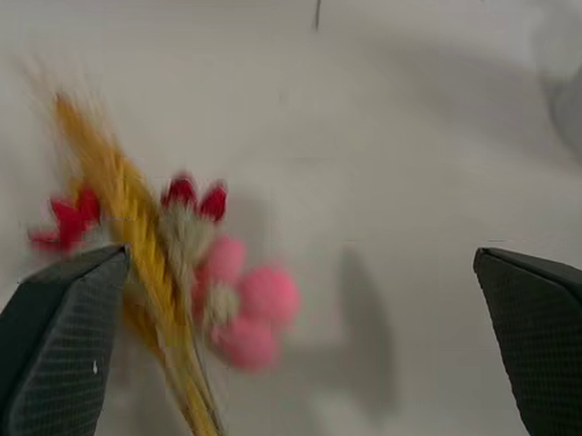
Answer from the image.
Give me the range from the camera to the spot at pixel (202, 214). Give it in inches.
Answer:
6.6 inches
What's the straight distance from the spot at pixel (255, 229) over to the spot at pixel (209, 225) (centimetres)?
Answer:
2.2 centimetres
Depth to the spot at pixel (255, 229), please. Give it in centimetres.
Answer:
18.3 centimetres
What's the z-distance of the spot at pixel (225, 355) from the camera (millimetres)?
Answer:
154 millimetres
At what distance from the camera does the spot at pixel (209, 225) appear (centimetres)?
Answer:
16.6 centimetres
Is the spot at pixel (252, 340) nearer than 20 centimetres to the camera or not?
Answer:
yes
